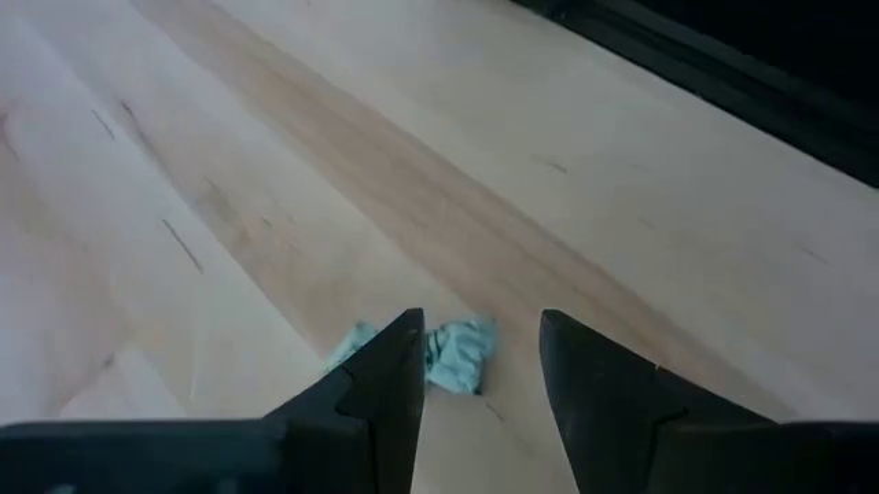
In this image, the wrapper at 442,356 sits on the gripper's left.
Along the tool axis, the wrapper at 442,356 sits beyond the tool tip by 1.1cm.
